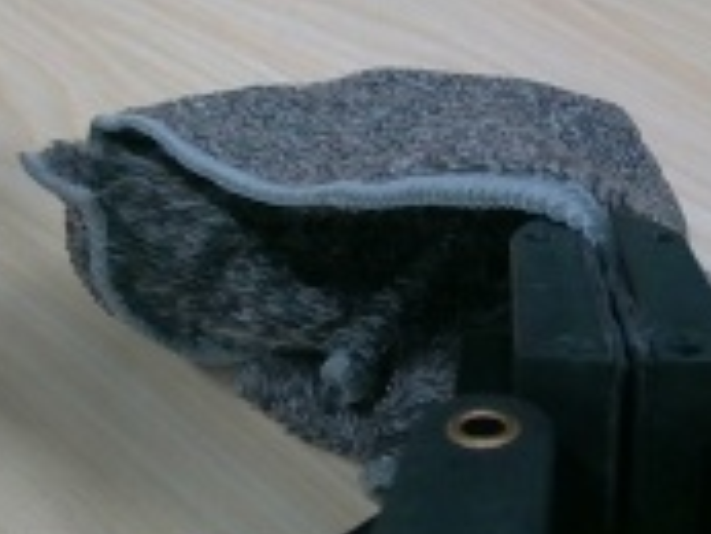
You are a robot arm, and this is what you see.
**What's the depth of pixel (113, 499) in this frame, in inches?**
Depth: 9.3 inches.

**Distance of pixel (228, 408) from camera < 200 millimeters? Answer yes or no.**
No

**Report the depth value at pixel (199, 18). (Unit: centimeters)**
It's about 34.8 centimeters away.

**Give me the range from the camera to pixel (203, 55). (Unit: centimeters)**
About 33.5 centimeters from the camera.

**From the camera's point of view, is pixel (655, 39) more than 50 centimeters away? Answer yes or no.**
No

